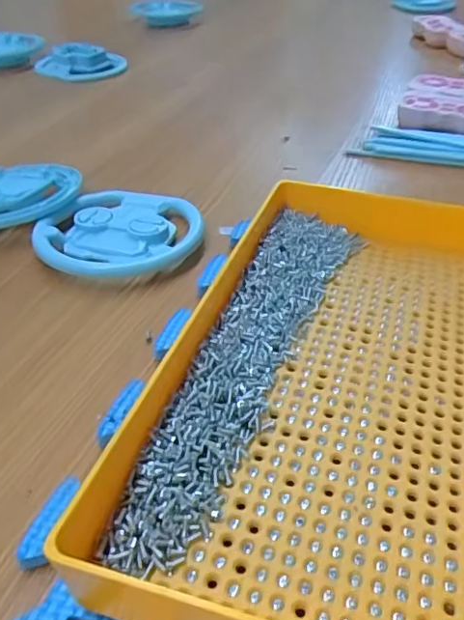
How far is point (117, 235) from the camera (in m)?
0.34
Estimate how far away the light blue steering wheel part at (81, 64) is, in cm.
63.9
